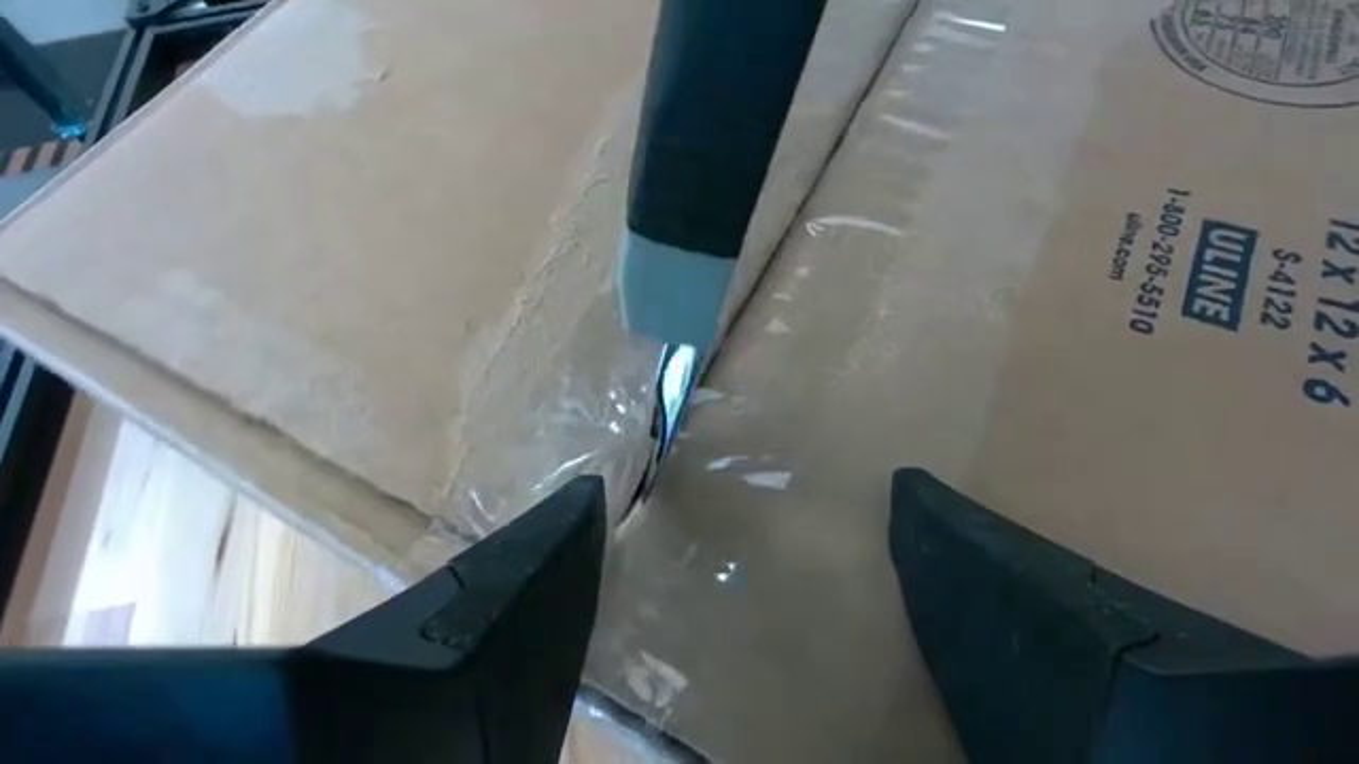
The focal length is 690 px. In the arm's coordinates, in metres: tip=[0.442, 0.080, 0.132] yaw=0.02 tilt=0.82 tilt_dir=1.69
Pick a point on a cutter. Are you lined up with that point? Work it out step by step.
Cutter: pixel (712, 147)
Spot straight below the gripper: (749, 511)
Error right in the image: about -0.001 m
Error up in the image: about 0.026 m
Image right, in the arm's axes = (cos(yaw), sin(yaw)) = (cos(0.02), sin(0.02)) = (1.000, 0.020)
Image up, in the arm's axes = (-sin(yaw), cos(yaw)) = (-0.020, 1.000)
Move = error right * image right + error up * image up = -0.001 * (1.000, 0.020) + 0.026 * (-0.020, 1.000) = (-0.002, 0.026) m
Goal = tip + move = (0.442, 0.080) + (-0.002, 0.026) = (0.440, 0.106) m
Length of the move = sqrt((-0.002)^2 + 0.026^2) = 0.026 m
Lined up (within 0.02 m)? 0.026 >= 0.02, so no
